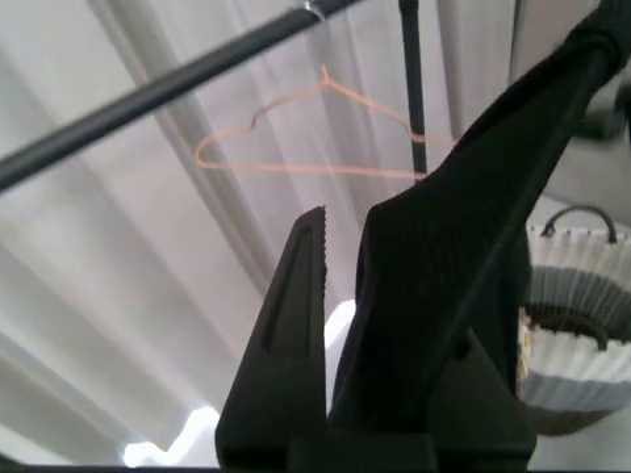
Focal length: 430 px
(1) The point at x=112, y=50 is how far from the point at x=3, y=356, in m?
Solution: Around 0.674 m, point to point.
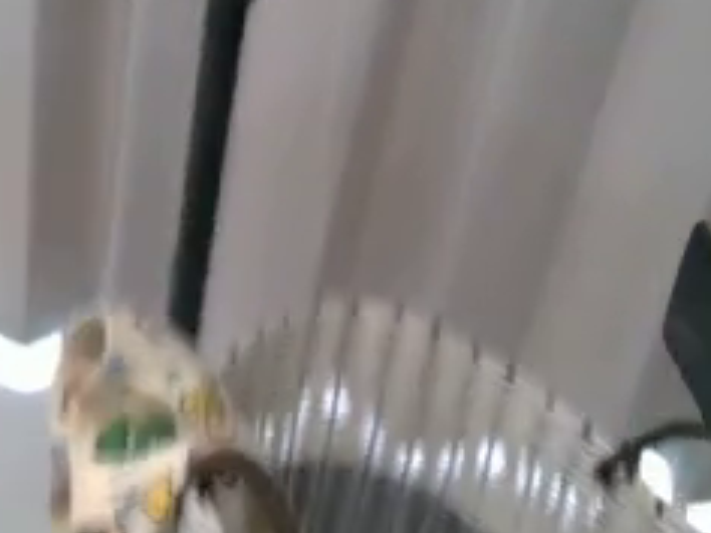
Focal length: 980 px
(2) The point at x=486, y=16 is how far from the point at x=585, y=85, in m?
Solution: Around 0.123 m, point to point.
